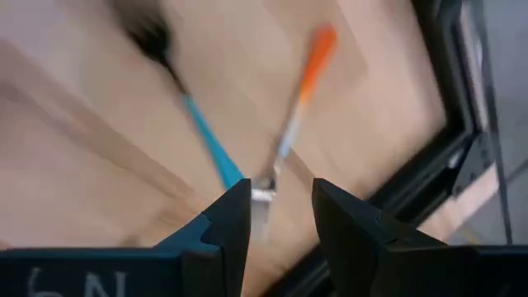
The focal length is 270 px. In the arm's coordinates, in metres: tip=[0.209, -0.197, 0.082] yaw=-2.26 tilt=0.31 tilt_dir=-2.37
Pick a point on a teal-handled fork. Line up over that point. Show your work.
Teal-handled fork: at (206, 138)
Spot straight below the gripper: (238, 125)
Gap right in the image ≈ -0.023 m
Gap up in the image ≈ -0.007 m
Image right, in the arm's axes = (cos(yaw), sin(yaw)) = (cos(-2.26), sin(-2.26)) = (-0.636, -0.772)
Image up, in the arm's axes = (-sin(yaw), cos(yaw)) = (0.772, -0.636)
Move = gap right · image right + gap up · image up = -0.023 · (-0.636, -0.772) + (-0.007) · (0.772, -0.636) = (0.009, 0.022) m
Goal = tip + move = (0.209, -0.197) + (0.009, 0.022) = (0.218, -0.175) m
Length of the move = √(0.009² + 0.022²) = 0.024 m
Lined up to begin with (within 0.02 m)? 0.024 ≥ 0.02, so no
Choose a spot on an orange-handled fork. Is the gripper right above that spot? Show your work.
Orange-handled fork: at (307, 73)
Spot straight below the gripper: (238, 125)
Gap right in the image ≈ 0.052 m
Gap up in the image ≈ 0.033 m
Image right, in the arm's axes = (cos(yaw), sin(yaw)) = (cos(-2.26), sin(-2.26)) = (-0.636, -0.772)
Image up, in the arm's axes = (-sin(yaw), cos(yaw)) = (0.772, -0.636)
Move = gap right · image right + gap up · image up = 0.052 · (-0.636, -0.772) + 0.033 · (0.772, -0.636) = (-0.008, -0.061) m
Goal = tip + move = (0.209, -0.197) + (-0.008, -0.061) = (0.201, -0.258) m
Length of the move = √((-0.008)² + (-0.061)²) = 0.062 m
Lined up (within 0.02 m)? 0.062 ≥ 0.02, so no
